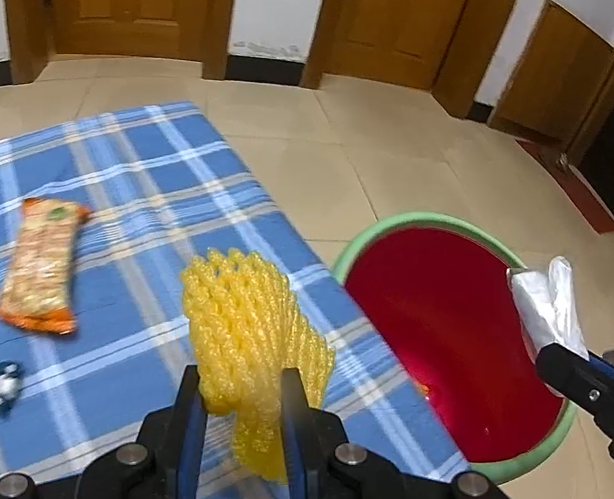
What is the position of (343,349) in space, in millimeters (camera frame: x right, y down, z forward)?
(22, 59, 233)

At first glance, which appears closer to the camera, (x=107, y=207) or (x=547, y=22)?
(x=107, y=207)

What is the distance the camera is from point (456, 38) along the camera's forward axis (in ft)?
6.456

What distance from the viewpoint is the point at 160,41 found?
1.663m

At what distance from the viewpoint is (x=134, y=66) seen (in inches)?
63.84

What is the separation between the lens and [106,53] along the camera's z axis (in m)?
1.650

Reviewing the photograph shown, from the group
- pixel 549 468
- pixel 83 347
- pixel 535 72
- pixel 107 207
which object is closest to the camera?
pixel 83 347

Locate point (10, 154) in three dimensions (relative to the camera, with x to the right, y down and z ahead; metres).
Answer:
(-0.258, -0.091, 0.276)

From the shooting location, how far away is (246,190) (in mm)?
308

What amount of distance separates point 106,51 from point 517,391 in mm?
2099

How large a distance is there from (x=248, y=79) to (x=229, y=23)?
29.1cm

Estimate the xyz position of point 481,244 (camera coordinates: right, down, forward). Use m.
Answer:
(0.180, -0.007, 0.383)

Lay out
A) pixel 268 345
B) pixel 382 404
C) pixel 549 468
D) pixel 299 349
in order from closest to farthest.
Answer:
pixel 268 345
pixel 299 349
pixel 382 404
pixel 549 468

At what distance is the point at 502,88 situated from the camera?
2.003 m

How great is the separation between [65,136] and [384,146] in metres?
1.428

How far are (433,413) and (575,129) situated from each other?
282.2cm

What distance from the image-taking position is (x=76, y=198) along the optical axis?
0.261 meters

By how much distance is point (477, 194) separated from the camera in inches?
61.63

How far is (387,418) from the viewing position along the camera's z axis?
20.9 centimetres

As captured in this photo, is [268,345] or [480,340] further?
[480,340]

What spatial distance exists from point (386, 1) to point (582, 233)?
151.4cm

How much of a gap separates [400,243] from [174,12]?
69.59 inches
